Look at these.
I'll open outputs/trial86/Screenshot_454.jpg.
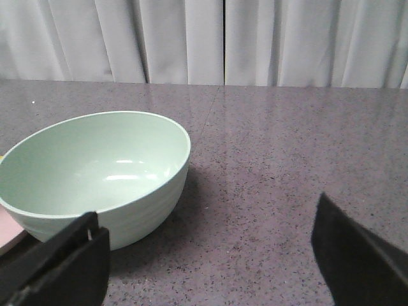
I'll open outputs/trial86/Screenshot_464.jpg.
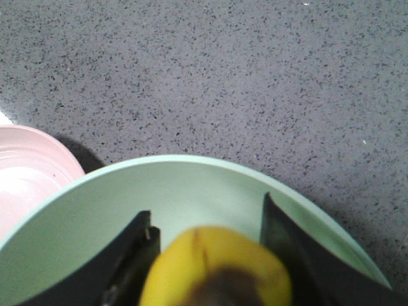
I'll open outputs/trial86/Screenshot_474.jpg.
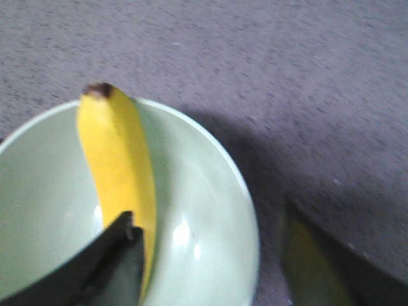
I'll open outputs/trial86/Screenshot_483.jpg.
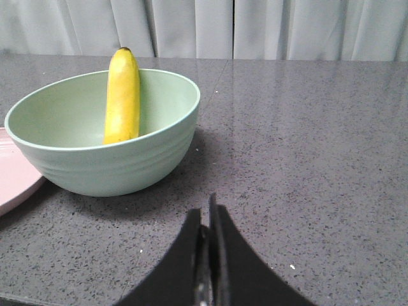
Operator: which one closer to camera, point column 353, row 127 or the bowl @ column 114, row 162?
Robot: The bowl @ column 114, row 162
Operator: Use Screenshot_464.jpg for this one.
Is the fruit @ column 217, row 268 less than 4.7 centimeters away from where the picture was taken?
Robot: No
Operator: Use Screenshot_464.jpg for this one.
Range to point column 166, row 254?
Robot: About 8.6 centimeters
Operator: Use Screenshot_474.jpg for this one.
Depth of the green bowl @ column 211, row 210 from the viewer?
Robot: About 26.0 centimeters
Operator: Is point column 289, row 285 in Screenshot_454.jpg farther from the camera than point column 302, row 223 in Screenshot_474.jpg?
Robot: Yes
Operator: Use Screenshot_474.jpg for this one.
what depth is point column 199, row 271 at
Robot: About 25.3 centimeters
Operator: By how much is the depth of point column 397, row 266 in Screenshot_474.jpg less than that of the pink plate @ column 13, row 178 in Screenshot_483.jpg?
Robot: 11.8 centimeters
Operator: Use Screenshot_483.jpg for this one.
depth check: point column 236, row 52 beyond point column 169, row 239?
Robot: Yes
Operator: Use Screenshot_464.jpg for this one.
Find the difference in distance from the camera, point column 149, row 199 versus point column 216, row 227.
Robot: About 8.7 centimeters
